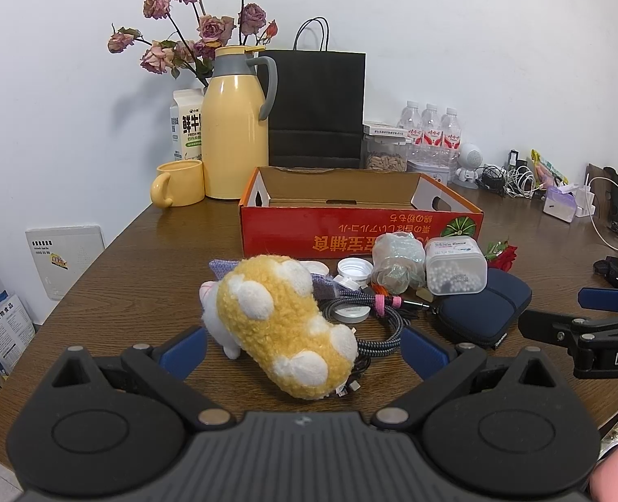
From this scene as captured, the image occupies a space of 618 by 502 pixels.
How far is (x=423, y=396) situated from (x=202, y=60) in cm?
75.8

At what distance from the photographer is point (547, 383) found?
2.51 inches

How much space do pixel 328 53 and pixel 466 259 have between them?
22.60 inches

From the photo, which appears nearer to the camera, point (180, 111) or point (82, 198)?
point (180, 111)

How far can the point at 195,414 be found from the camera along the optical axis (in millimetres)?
59

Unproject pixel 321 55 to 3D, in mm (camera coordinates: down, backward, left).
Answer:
(-449, -597, -29)

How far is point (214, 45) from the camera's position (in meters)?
0.484

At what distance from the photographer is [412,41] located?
667 mm

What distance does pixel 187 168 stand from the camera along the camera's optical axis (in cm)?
52.7

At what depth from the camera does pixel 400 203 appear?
0.590 meters

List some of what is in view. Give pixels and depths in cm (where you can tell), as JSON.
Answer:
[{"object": "yellow plush toy", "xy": [284, 327], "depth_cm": 16.9}, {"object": "braided cable", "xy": [378, 335]}]

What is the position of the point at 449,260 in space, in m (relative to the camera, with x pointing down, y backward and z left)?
(0.009, -0.274, -0.137)

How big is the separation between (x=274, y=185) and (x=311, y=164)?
0.609ft

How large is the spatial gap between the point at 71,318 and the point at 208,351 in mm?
173

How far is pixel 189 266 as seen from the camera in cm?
36.1

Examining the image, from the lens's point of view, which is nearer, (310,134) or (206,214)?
(206,214)

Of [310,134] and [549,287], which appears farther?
[310,134]

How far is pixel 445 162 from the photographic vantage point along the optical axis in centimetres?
77.5
